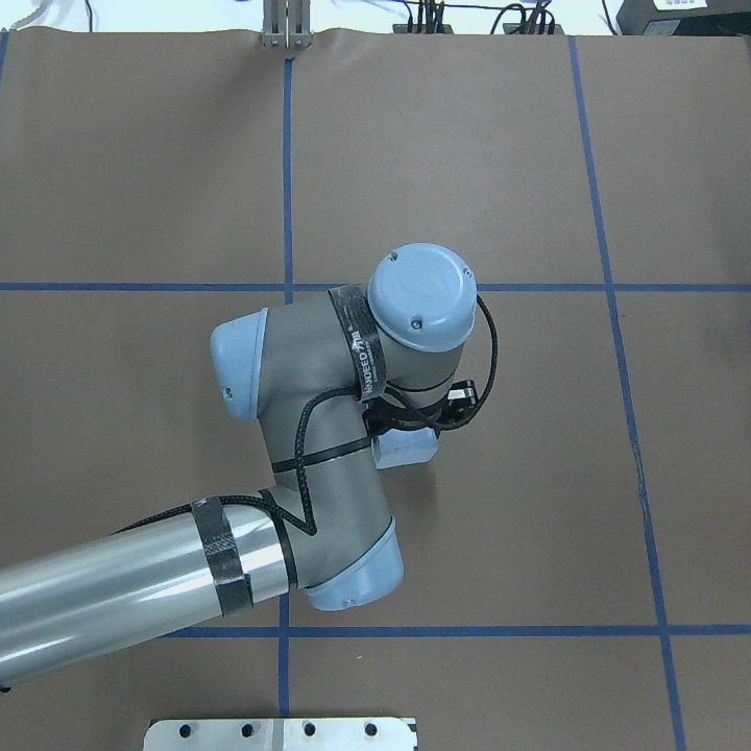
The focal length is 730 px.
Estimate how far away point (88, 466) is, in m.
0.820
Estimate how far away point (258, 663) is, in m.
0.746
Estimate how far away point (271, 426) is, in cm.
52.5
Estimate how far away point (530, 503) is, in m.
0.809
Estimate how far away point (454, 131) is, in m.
0.983
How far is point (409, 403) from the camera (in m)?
0.617
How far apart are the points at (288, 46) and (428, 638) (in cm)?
79.6
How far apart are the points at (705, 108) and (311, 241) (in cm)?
57.9
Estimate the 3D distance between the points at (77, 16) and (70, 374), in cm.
68.6
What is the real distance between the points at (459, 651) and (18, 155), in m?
0.812
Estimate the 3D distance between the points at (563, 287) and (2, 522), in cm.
71.0
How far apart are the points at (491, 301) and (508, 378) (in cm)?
10.0
